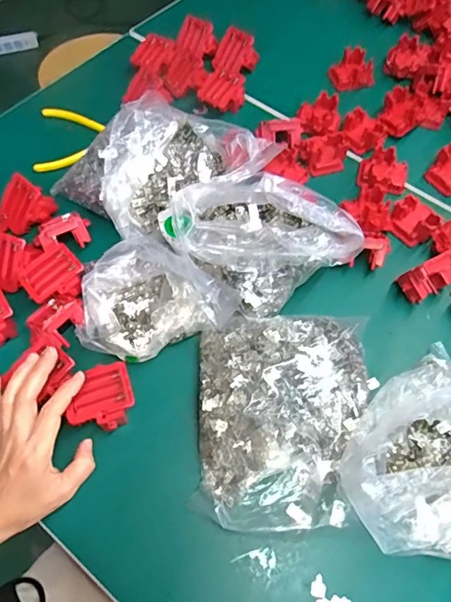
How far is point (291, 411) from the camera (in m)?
0.447
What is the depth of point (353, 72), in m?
0.745
